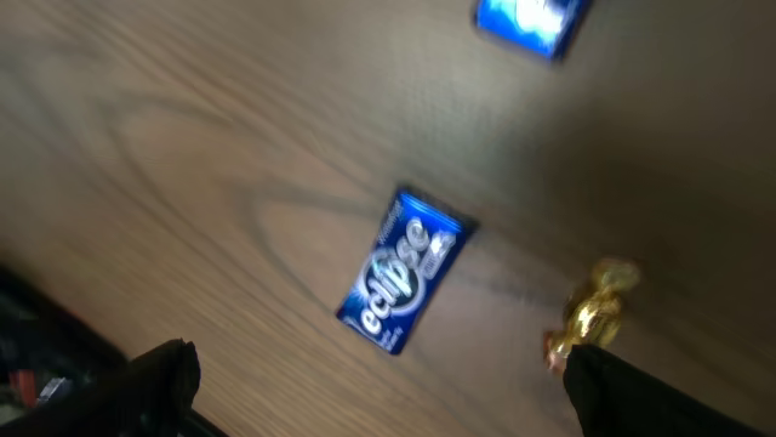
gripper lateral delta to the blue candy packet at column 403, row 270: Right 0.6 centimetres.
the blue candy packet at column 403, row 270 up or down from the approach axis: Down.
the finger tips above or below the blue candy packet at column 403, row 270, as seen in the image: Below.
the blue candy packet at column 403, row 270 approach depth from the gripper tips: 7.7 centimetres.
